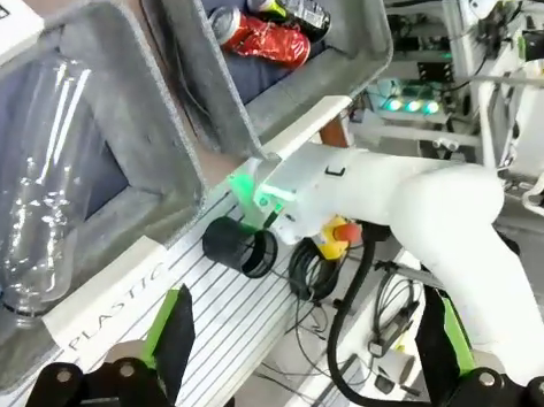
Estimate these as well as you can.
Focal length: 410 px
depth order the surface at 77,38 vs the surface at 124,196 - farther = surface at 124,196
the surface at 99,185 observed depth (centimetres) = 39.9
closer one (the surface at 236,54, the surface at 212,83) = surface at 212,83
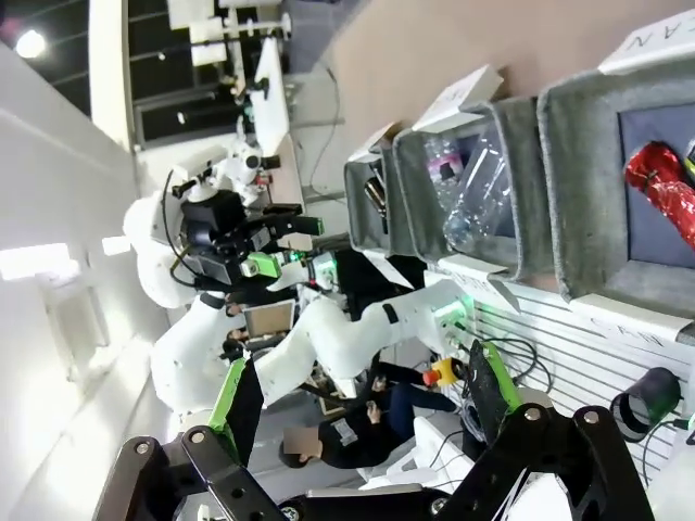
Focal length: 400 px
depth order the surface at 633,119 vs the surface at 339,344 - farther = surface at 339,344
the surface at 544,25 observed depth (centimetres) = 36.1
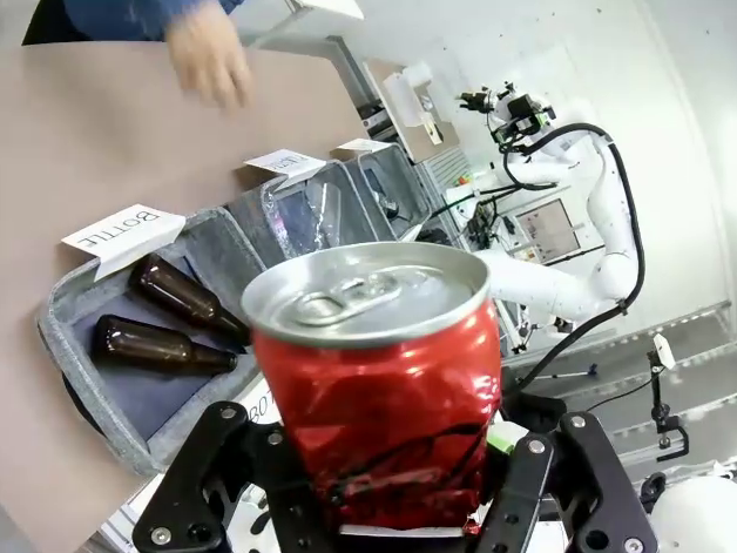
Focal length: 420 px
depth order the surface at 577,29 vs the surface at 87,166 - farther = surface at 577,29
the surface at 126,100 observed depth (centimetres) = 52.9
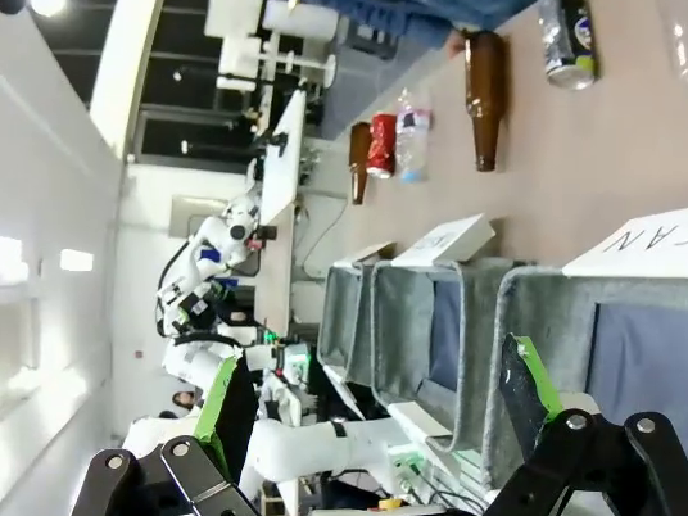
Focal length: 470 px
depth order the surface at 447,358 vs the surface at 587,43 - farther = surface at 447,358
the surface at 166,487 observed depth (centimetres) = 9.7
